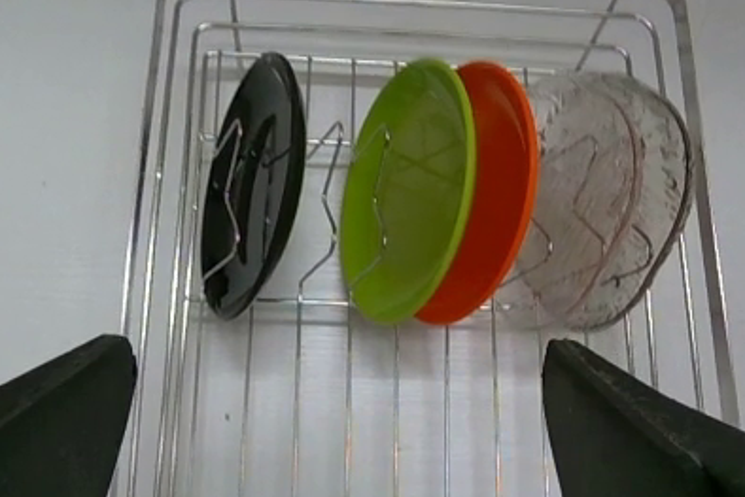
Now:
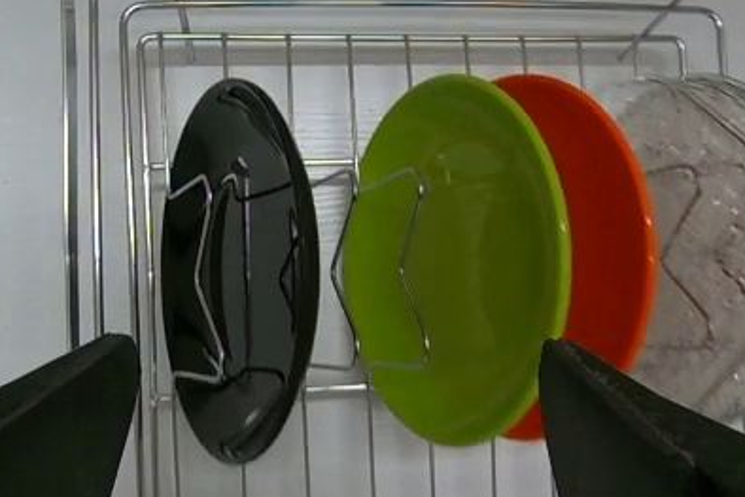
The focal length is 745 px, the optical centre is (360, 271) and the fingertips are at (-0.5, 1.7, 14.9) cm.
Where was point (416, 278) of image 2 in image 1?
[384, 201]
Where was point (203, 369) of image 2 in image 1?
[224, 252]
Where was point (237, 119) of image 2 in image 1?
[269, 83]
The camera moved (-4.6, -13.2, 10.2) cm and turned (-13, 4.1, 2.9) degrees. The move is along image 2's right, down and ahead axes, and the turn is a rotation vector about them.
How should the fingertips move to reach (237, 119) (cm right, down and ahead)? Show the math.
Same point in image 1: (269, 83)
Lens distortion: small
Corrected for the turn = (269, 83) rotated by (13, -4.1, -2.9) degrees = (188, -108)
Disparity in y = -108 - 119 = -227 px
Pixels from centre = -108 - 271 = -379 px
Depth = (focal length × move down - pixels from centre × move ahead) / disparity = (745 × (-13.2) - (-379) × 10.2) / (-227) = (-9834 - (-3865.8)) / (-227) = -5968.2 / (-227) = 26.3 cm
Right of the camera = (x - centre x) × depth / focal length = (237 - 360) × 26.3 / 745 = -4.3 cm
Down from the camera = (y - centre y) × depth / focal length = (119 - 271) × 26.3 / 745 = -5.4 cm
Offset = (right, down, depth) - fingertips = (-4.3, -5.4, 26.3) - (-0.5, 1.7, 14.9) = (-3.8, -7.1, 11.4) cm
Between the fingers? no
